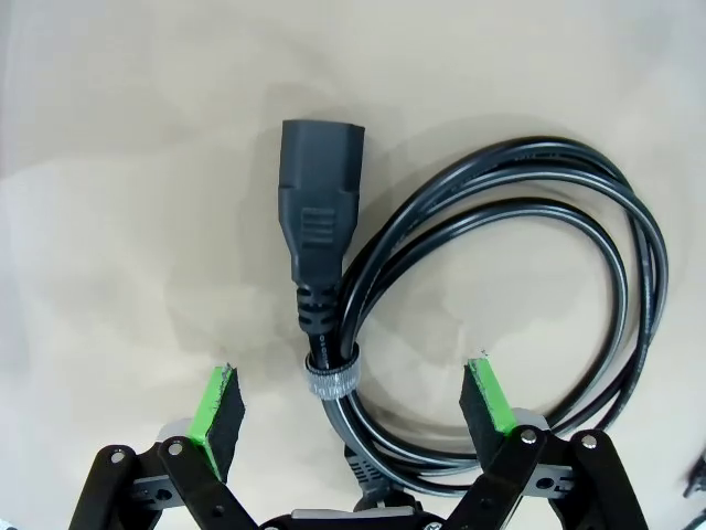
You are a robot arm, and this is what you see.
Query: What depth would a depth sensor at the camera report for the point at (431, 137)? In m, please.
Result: Roughly 0.116 m.
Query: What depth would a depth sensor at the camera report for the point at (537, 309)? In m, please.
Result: Roughly 0.147 m.
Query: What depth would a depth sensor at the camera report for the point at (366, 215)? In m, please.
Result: Roughly 0.125 m.
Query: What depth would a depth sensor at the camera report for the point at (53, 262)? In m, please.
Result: Roughly 0.123 m.
